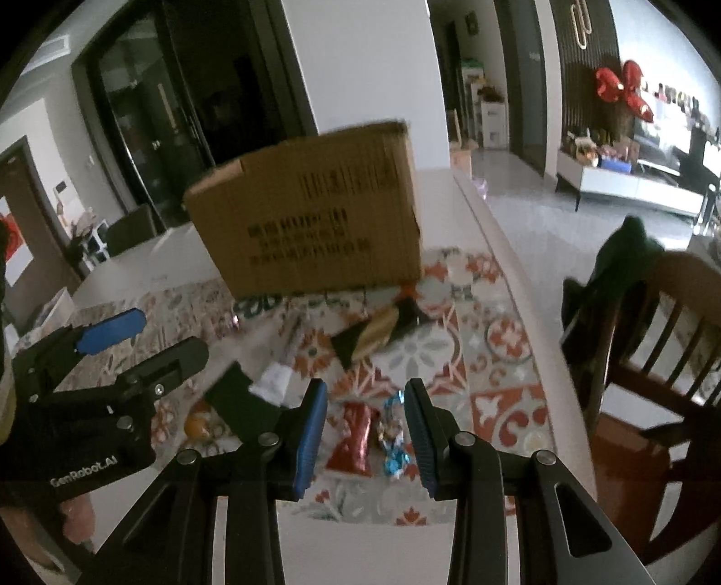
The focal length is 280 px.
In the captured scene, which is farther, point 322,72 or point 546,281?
point 546,281

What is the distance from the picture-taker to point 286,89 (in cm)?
109.8

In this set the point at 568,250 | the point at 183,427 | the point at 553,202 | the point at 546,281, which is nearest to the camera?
the point at 183,427

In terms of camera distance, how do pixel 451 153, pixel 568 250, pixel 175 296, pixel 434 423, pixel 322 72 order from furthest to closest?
1. pixel 451 153
2. pixel 568 250
3. pixel 322 72
4. pixel 175 296
5. pixel 434 423

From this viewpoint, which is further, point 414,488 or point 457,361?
point 457,361

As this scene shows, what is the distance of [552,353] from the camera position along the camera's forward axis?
0.195m

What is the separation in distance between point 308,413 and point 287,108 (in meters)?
1.533

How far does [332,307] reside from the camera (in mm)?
294

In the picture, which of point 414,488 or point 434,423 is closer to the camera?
point 434,423

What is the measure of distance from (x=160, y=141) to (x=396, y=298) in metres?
1.882

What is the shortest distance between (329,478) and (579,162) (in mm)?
2203

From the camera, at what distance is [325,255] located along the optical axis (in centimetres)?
27.3

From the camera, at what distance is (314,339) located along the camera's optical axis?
0.877 feet

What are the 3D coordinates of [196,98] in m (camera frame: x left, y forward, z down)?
(0.934, 1.103, -1.126)

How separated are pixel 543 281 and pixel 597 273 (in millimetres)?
1122

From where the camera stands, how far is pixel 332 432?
7.65 inches

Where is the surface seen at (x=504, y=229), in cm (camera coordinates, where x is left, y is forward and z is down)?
(-89.3, 156.0, -40.8)

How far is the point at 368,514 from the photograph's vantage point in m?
0.143

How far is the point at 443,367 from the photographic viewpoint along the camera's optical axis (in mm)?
216

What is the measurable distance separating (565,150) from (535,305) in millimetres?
2165

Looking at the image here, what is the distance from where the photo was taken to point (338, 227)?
25.0cm

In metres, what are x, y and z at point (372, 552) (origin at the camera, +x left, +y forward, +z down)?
(-0.006, 0.122, 0.166)

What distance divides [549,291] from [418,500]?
4.416ft
